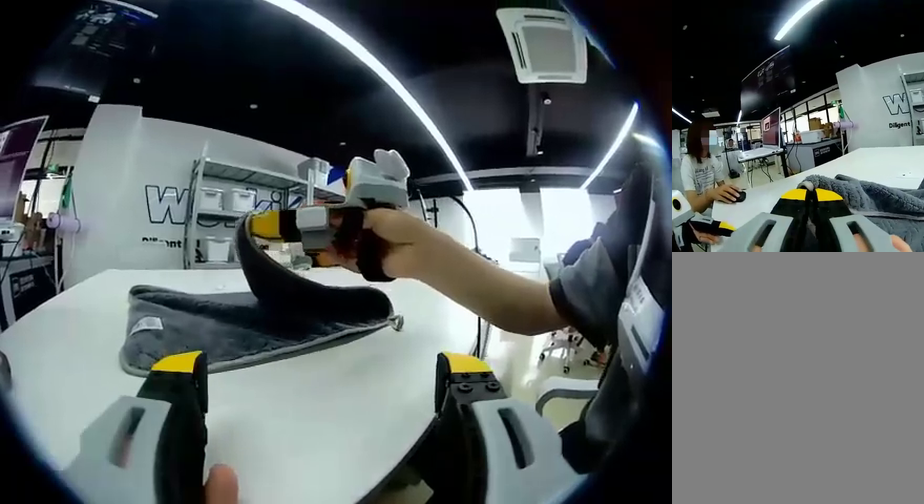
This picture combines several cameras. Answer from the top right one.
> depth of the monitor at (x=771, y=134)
It's 28.2 inches away.
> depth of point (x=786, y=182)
It's 17.4 inches away.
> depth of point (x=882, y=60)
It's 77.1 inches away.
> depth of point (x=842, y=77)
It's 111.3 inches away.
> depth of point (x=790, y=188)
It's 15.0 inches away.
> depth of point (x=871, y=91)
It's 89.8 inches away.
